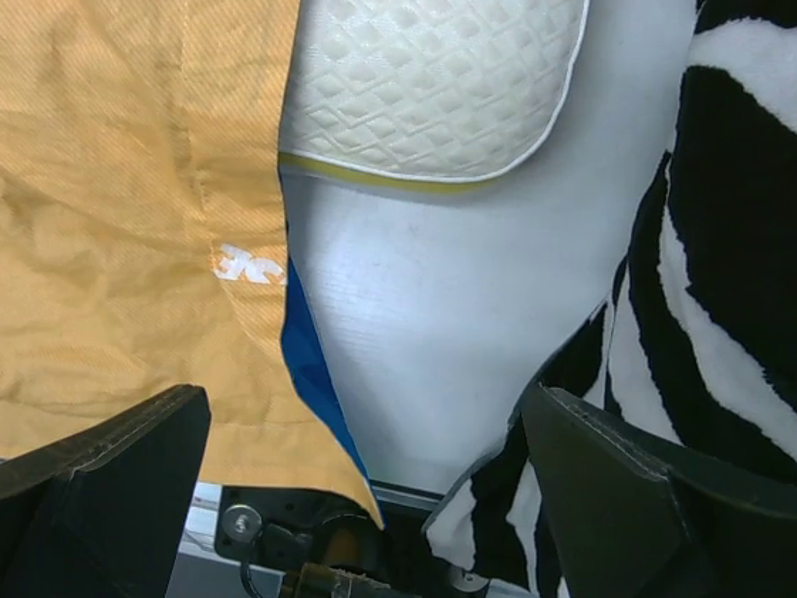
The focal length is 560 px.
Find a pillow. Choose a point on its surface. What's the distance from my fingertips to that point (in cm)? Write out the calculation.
Where the fingertips would meet: pixel (355, 390), depth ~ 14.9 cm
Pillow: pixel (441, 78), depth ~ 24.6 cm
Forward = object depth - fingertip depth = 24.6 - 14.9 = 9.7 cm
Right of the fingertips ~ 3.6 cm
Down from the fingertips ~ -12.6 cm
Straight-line distance = sqrt(forward**2 + right**2 + down**2) = sqrt(9.7**2 + 3.6**2 + (-12.6)**2) = 16.3 cm
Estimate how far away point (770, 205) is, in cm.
19.3
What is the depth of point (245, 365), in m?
0.38
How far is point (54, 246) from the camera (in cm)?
36.1
